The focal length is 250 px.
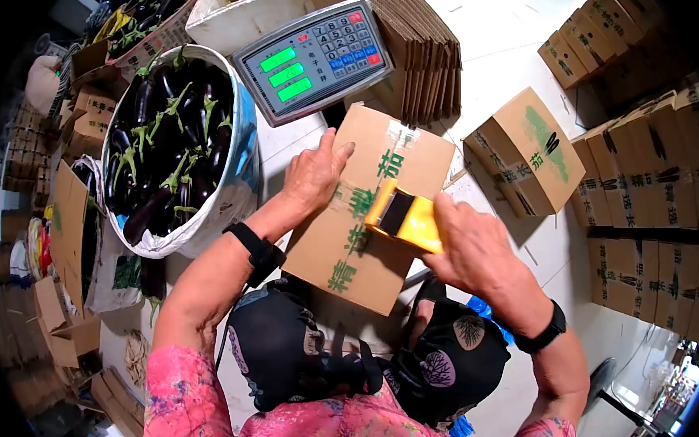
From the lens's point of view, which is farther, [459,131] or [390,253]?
[459,131]

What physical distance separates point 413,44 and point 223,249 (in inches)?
15.20

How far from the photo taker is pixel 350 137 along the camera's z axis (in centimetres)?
36.9

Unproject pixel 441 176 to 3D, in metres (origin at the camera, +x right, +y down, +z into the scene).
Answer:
(0.140, -0.065, 0.356)

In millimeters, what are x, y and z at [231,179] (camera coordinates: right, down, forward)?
(-239, -82, 458)

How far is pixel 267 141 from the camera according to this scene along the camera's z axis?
688 mm

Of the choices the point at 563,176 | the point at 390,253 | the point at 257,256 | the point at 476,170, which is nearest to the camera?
the point at 257,256

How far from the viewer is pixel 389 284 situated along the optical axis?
0.353 meters

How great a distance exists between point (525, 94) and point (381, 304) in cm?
61.9

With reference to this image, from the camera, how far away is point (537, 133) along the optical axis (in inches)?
17.97

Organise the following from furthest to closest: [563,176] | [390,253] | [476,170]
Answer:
[476,170], [563,176], [390,253]

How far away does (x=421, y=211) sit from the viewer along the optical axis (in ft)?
0.927

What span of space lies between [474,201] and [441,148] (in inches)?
14.29

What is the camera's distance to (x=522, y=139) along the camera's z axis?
0.458 m

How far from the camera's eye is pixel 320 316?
667 millimetres

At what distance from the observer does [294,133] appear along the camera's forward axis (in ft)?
2.238

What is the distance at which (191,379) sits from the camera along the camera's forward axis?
0.156 metres

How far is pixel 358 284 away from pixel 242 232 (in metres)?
0.181

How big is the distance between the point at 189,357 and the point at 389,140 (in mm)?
384

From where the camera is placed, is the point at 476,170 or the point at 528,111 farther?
the point at 476,170

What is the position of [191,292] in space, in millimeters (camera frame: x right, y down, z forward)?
(-170, 77, 217)

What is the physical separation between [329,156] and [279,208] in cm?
10.4

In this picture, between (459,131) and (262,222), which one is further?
(459,131)
